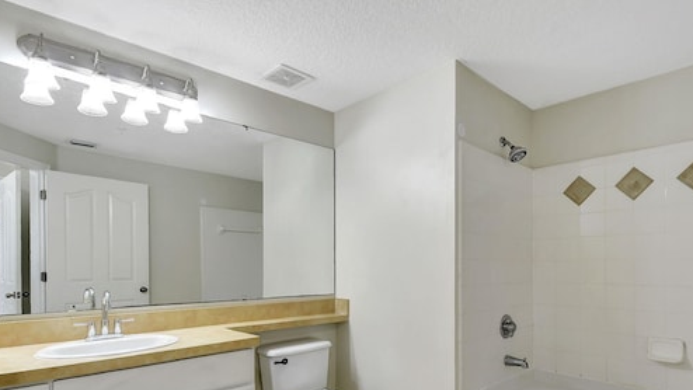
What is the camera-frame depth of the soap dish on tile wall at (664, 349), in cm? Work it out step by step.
Edge pixels: (647, 351), (685, 351)
Actual span across the view ~ 20.8 cm
Span in the image = 685 - 647 = 38 px
Focal length ~ 400 px
Depth = focal length * actual span / span in the image = 400 * 20.8 / 38 = 218.9 cm
